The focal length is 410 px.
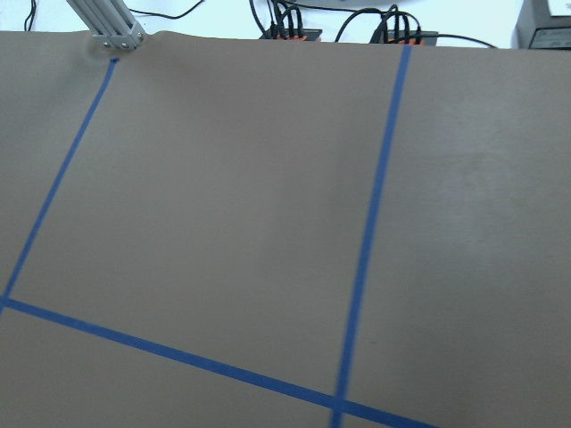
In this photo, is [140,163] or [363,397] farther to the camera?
[140,163]

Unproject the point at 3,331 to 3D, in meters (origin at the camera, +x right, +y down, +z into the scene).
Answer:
(-0.317, 0.134, 0.460)

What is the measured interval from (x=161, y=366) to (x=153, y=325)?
0.136ft

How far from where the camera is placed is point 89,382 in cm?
41.1

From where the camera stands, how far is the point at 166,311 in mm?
421

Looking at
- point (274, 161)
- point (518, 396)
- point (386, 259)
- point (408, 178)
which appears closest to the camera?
point (518, 396)

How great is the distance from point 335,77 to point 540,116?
21.9 cm

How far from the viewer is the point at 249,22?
0.685 metres

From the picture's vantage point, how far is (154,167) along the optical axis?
0.499 m

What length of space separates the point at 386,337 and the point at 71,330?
1.073 feet

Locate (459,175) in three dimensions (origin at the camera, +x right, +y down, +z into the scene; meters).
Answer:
(0.170, -0.037, 0.403)

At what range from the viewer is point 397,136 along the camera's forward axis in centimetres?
43.6

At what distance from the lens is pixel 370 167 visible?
43.0 centimetres

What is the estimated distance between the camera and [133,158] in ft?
1.682

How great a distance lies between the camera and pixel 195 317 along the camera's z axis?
1.349 feet

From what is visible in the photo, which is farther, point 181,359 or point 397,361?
point 181,359

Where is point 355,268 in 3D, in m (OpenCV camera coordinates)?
(0.066, 0.054, 0.392)

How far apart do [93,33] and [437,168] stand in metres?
0.501

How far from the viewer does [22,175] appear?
1.797 feet

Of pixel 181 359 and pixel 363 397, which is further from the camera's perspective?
pixel 181 359

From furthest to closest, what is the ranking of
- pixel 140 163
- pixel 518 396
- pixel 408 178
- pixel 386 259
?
1. pixel 140 163
2. pixel 408 178
3. pixel 386 259
4. pixel 518 396

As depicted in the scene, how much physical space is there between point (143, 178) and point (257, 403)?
288mm
